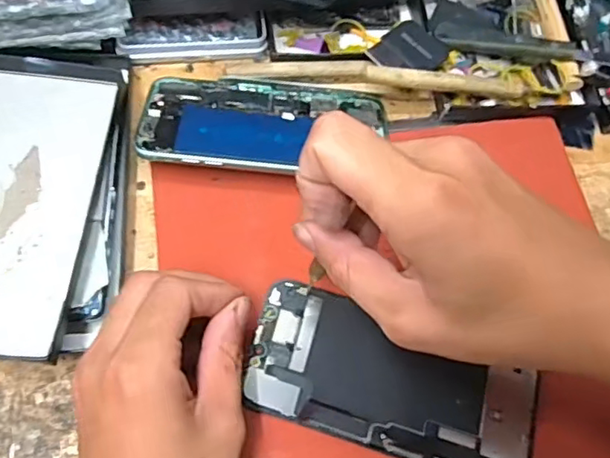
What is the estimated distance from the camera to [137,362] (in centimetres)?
23.6

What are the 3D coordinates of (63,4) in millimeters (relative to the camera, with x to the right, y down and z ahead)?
(-139, -129, 321)

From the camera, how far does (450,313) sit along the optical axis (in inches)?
8.78

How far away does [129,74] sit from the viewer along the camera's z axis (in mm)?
362

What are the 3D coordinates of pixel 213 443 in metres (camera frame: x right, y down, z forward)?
(-0.039, 0.091, 0.248)

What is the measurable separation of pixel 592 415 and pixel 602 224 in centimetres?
11.5

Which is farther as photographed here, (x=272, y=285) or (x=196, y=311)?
(x=272, y=285)

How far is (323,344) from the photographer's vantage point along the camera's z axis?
0.317 m

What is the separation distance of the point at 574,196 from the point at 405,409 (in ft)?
0.558

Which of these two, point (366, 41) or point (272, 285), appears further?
point (366, 41)

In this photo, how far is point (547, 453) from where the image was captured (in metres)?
0.315

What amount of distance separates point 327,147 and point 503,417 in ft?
0.590

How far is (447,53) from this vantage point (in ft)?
1.275

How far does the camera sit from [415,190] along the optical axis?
0.210m

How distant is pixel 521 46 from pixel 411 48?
0.068 meters

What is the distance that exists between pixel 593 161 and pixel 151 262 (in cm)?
28.0

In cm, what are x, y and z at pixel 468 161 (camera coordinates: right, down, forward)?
(5.8, -2.5, 22.3)

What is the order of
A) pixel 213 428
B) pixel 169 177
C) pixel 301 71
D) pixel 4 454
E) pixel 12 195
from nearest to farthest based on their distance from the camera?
pixel 213 428 → pixel 4 454 → pixel 12 195 → pixel 169 177 → pixel 301 71

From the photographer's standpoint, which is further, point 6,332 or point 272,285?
point 272,285

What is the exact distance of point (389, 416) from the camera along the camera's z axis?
30.6 cm

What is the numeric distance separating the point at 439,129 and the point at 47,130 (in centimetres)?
24.1

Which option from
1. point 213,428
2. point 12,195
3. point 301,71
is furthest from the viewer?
point 301,71

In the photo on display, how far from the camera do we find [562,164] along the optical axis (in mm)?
382
